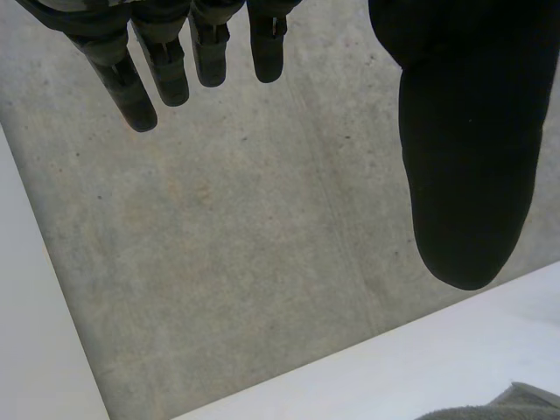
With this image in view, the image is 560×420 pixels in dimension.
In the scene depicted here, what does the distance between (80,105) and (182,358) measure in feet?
1.788

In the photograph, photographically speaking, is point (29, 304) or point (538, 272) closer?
point (29, 304)

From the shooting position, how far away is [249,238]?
710 millimetres

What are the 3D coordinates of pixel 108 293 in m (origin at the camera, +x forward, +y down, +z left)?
(0.677, 0.160, 0.343)

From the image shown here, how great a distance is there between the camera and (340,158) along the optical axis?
0.735 m

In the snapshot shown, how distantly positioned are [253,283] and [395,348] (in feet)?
1.003

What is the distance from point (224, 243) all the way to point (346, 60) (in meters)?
0.469

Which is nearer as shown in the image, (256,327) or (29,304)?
(29,304)

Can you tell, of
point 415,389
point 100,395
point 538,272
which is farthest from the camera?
point 538,272

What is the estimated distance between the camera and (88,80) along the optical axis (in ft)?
2.213

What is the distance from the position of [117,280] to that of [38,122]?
0.344 m

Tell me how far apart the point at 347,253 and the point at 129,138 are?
1.664 feet

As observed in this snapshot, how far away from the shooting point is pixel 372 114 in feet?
2.437

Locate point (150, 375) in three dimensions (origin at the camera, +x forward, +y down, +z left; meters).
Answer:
(0.685, 0.328, 0.261)

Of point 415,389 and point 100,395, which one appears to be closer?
point 415,389

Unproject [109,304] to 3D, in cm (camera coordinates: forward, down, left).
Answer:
(67.7, 18.1, 33.9)

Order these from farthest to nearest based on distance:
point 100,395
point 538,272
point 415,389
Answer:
1. point 538,272
2. point 100,395
3. point 415,389

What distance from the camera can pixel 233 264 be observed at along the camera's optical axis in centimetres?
70.6

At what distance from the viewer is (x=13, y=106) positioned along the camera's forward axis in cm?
66.1

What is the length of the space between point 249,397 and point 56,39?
0.795 m

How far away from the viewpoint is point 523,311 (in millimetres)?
631

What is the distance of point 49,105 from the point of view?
66.7 cm

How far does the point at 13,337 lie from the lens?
530 mm
